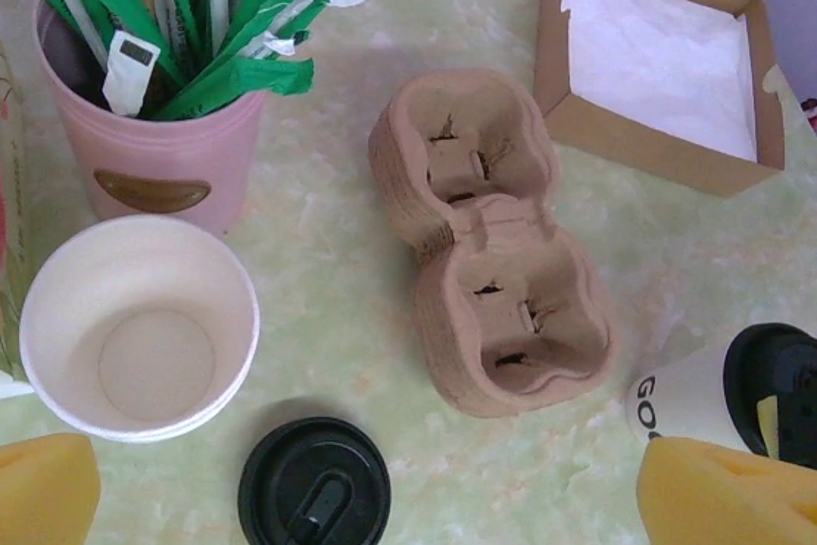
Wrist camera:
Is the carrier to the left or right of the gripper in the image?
right
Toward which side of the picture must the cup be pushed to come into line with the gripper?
left
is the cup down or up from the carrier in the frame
down
